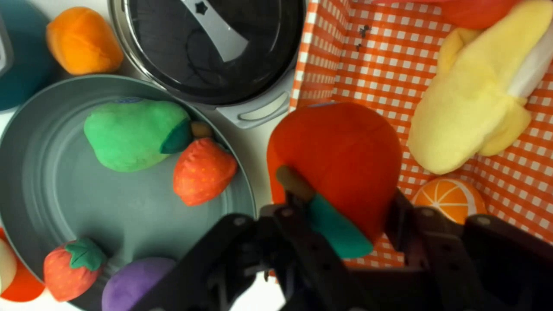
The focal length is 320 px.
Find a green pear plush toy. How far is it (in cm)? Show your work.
Position in the image: (137, 128)
Edges: (94, 151), (182, 108)
Apparent size = √((182 − 94)² + (151 − 108)²) = 98 px
True size ≈ 7.5 cm
Depth = focal length × true size / apparent size = 320 × 7.5 / 98 = 24.5 cm
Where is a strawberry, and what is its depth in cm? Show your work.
Position in the image: (74, 262)
Edges: (58, 247), (88, 288)
Apparent size = √((88 − 58)² + (288 − 247)²) = 51 px
True size ≈ 4.9 cm
Depth = focal length × true size / apparent size = 320 × 4.9 / 51 = 30.7 cm
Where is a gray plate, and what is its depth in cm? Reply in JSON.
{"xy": [70, 200], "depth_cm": 32.8}
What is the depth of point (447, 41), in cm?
23.6
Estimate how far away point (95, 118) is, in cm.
24.2
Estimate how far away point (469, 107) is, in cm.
21.7
